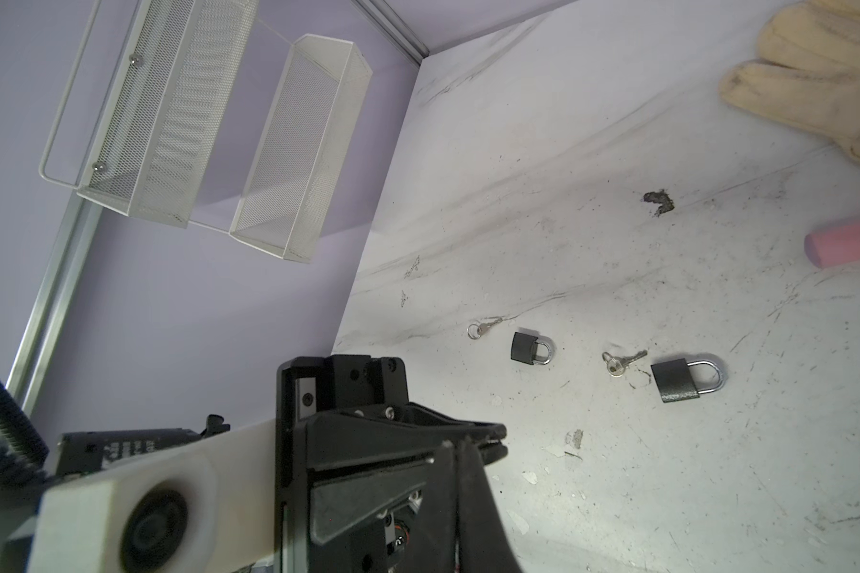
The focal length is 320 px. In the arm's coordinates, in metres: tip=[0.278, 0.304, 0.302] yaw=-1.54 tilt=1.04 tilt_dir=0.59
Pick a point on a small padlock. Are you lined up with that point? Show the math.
Small padlock: pixel (675, 381)
Where the gripper would land if lowered straight down: (662, 420)
Offset right in the picture ~ 0.018 m
Offset up in the picture ~ 0.030 m
Picture right, in the arm's axes = (cos(yaw), sin(yaw)) = (cos(-1.54), sin(-1.54)) = (0.031, -1.000)
Picture up, in the arm's axes = (-sin(yaw), cos(yaw)) = (1.000, 0.031)
Move = offset right * picture right + offset up * picture up = 0.018 * (0.031, -1.000) + 0.030 * (1.000, 0.031) = (0.031, -0.017) m
New position = tip + move = (0.278, 0.304) + (0.031, -0.017) = (0.309, 0.287) m
Distance to move = sqrt(0.031**2 + (-0.017)**2) = 0.035 m
Lined up (within 0.02 m)? 0.035 >= 0.02, so no
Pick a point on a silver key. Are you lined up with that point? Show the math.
Silver key: pixel (617, 364)
Where the gripper would land if lowered straight down: (662, 420)
Offset right in the picture ~ -0.029 m
Offset up in the picture ~ 0.049 m
Picture right, in the arm's axes = (cos(yaw), sin(yaw)) = (cos(-1.54), sin(-1.54)) = (0.031, -1.000)
Picture up, in the arm's axes = (-sin(yaw), cos(yaw)) = (1.000, 0.031)
Move = offset right * picture right + offset up * picture up = -0.029 * (0.031, -1.000) + 0.049 * (1.000, 0.031) = (0.048, 0.031) m
New position = tip + move = (0.278, 0.304) + (0.048, 0.031) = (0.326, 0.335) m
Distance to move = sqrt(0.048**2 + 0.031**2) = 0.057 m
Lined up (within 0.02 m)? 0.057 >= 0.02, so no
